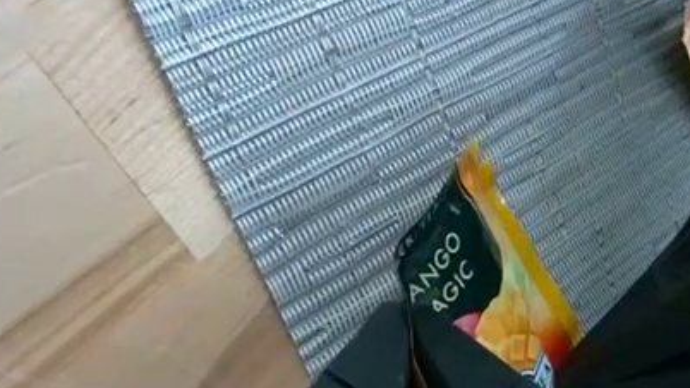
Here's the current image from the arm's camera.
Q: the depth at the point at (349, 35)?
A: Looks like 110 mm.
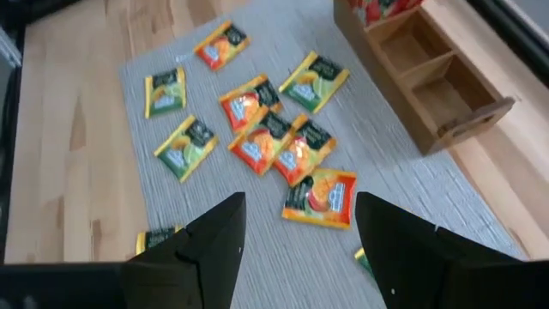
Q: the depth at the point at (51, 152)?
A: Looks like 434 mm.
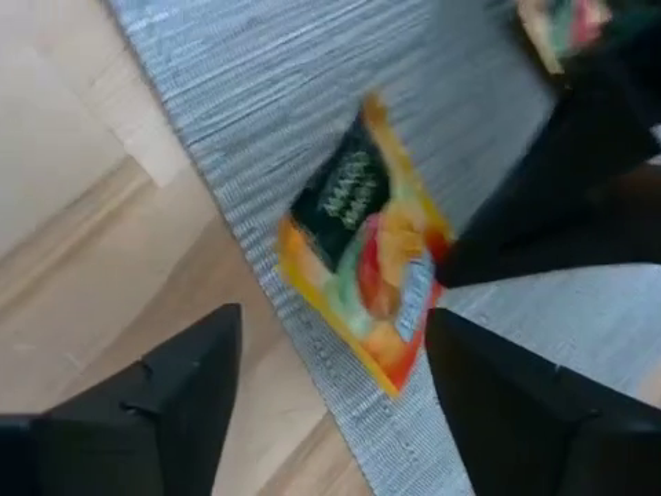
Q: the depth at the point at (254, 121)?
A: Looks like 119 mm.
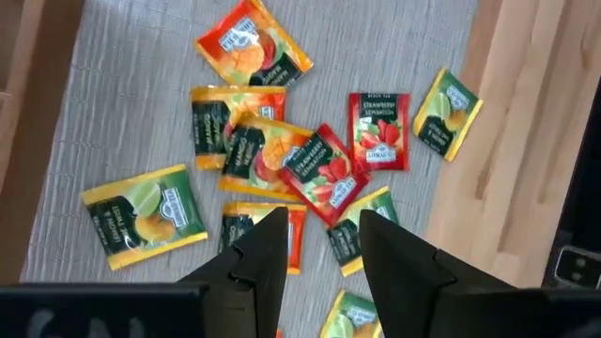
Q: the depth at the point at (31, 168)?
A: Looks like 201 mm.
